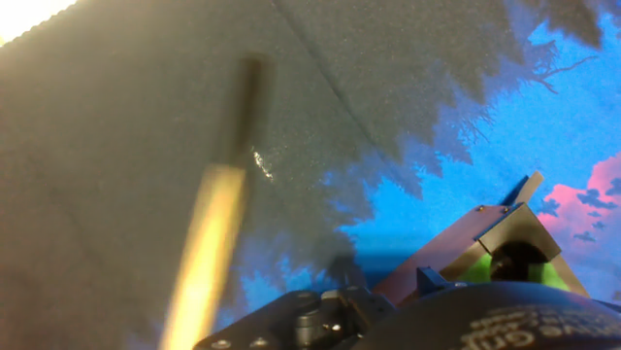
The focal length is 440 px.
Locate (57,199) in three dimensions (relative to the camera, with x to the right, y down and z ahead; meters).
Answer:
(-0.200, 0.018, 0.340)

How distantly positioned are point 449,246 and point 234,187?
0.168 metres

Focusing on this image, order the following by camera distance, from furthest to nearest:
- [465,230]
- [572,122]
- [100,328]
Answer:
[572,122] → [100,328] → [465,230]

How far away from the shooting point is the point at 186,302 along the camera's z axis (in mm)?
340

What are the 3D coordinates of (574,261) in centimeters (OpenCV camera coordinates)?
(20.7, 6.7, 35.4)

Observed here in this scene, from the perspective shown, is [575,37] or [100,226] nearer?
[100,226]

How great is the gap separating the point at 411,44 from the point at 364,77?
0.156 ft

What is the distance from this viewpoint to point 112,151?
0.343 metres

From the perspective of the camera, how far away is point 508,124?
1.172 feet

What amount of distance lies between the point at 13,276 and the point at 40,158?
92 mm

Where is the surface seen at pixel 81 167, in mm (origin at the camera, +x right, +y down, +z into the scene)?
(-182, -7, 342)

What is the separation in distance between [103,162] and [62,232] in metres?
0.062

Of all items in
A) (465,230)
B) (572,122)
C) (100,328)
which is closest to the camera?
(465,230)

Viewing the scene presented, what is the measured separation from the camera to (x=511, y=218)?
0.279 metres

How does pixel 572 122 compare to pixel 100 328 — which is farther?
pixel 572 122

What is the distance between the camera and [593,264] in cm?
35.4

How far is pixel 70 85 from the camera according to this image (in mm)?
345

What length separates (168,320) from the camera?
0.339 metres

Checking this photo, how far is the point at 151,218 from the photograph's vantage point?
0.342 m

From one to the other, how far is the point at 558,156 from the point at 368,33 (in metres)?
0.183

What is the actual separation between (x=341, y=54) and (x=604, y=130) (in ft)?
0.735

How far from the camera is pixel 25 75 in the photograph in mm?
344

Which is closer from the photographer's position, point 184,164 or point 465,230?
point 465,230
